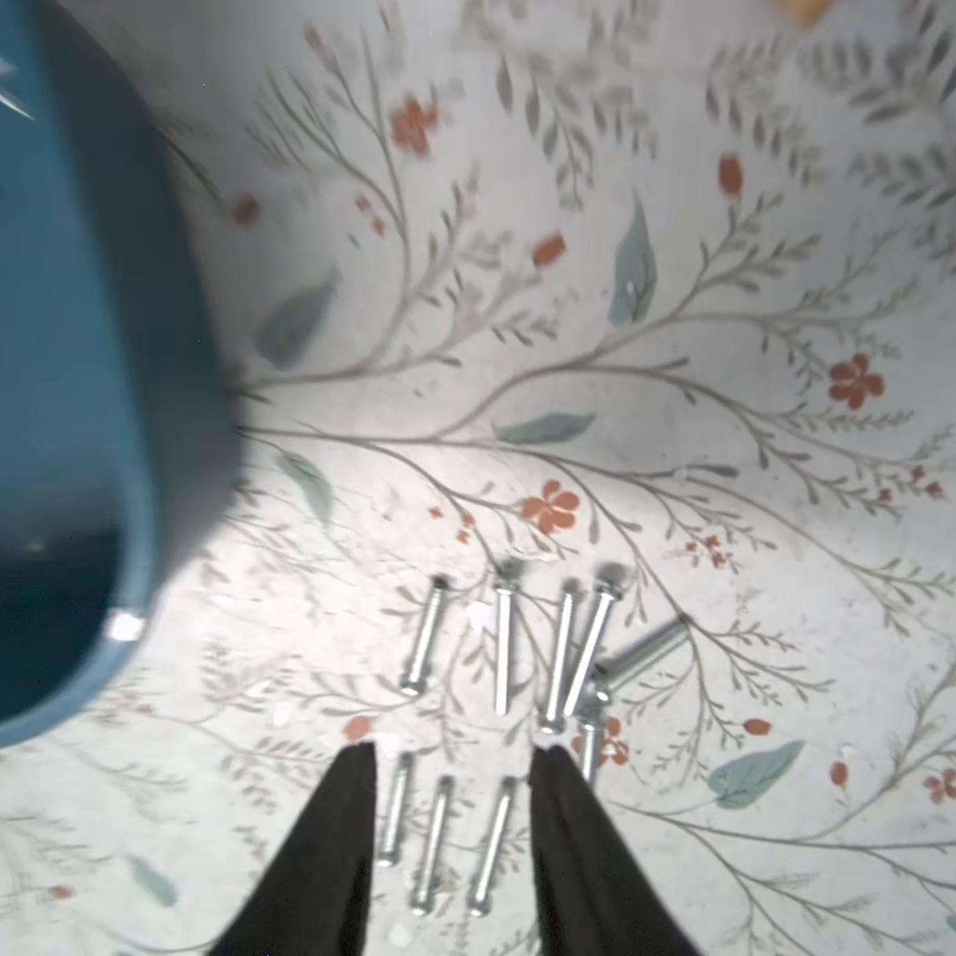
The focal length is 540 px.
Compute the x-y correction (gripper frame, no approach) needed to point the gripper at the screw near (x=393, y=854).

0.024 meters left, 0.105 meters down.

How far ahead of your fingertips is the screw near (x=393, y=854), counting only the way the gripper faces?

0.047 meters.

